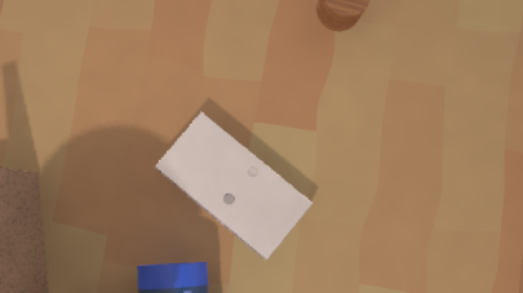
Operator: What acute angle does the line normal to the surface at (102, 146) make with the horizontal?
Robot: 90 deg
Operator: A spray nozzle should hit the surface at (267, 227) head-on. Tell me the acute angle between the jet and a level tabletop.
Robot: 90 deg
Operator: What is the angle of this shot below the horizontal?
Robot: 80 deg
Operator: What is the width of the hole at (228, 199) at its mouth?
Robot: 8 mm
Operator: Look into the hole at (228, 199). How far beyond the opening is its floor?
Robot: 11 mm
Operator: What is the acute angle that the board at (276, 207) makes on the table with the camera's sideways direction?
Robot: 39 deg
